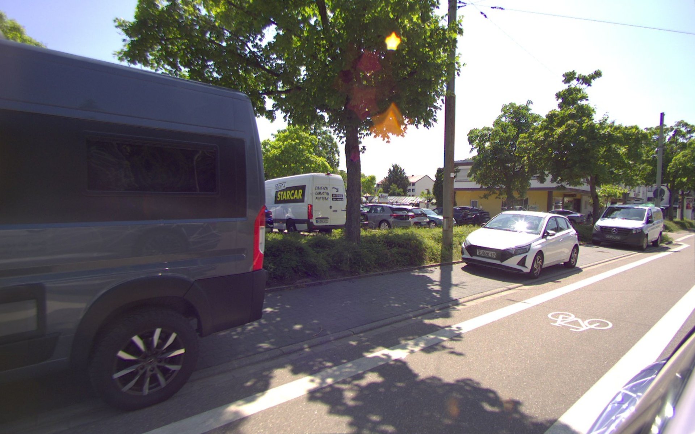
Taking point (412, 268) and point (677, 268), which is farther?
point (677, 268)

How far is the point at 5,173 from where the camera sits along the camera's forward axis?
215cm

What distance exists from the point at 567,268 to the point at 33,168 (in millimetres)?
11014

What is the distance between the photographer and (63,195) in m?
2.33

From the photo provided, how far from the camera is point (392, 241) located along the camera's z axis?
9.25 metres

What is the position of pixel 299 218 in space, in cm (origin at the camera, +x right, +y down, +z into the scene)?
(-178, 22, 1482)

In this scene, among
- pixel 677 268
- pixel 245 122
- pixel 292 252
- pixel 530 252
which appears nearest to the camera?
pixel 245 122

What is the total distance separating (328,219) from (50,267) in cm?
1240

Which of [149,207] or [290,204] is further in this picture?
[290,204]

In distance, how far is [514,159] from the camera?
2631 centimetres

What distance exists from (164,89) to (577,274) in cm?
971

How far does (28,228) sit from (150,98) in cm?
114

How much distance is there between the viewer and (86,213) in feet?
7.88

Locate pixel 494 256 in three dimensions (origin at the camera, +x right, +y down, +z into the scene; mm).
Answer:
(3472, 960, 8222)

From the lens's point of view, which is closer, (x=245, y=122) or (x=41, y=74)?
(x=41, y=74)

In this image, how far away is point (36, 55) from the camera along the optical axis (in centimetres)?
226

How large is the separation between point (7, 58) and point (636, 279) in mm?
11125

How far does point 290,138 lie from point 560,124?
77.8 feet

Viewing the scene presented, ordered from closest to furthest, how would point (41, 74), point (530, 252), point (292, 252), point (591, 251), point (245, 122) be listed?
point (41, 74), point (245, 122), point (292, 252), point (530, 252), point (591, 251)

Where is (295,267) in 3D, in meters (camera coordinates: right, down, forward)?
(-0.90, 0.99, 6.84)

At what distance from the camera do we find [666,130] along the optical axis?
39118 mm

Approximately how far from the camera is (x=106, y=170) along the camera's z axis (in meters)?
2.45

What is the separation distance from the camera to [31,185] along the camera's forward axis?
7.36ft
